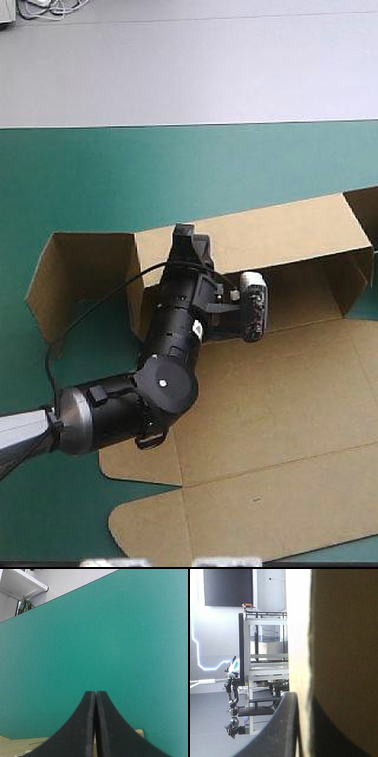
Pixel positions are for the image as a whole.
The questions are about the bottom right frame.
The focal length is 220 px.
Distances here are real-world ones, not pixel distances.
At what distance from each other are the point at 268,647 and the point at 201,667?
1754 millimetres

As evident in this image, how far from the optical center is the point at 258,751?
0.069 m

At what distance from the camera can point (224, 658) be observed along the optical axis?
5411mm

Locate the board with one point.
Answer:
(377, 650)

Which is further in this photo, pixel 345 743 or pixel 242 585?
pixel 242 585

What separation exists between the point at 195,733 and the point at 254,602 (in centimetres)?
324.7

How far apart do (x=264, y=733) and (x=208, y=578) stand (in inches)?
228.87

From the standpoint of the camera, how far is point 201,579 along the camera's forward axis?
516.4 centimetres

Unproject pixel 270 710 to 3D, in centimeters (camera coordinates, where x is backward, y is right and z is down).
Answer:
(-333.0, -18.7, 68.9)

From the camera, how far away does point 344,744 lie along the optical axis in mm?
71

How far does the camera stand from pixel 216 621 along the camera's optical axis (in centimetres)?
527.6

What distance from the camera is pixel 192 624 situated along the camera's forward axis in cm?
520.8

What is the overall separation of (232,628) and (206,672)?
1198 millimetres

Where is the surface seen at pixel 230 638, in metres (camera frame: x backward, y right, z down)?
(-5.394, -1.263, -0.596)

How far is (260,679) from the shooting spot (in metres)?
3.555

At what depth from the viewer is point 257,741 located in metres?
0.075

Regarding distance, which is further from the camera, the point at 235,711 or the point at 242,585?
the point at 242,585

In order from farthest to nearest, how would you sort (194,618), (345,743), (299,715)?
(194,618)
(299,715)
(345,743)
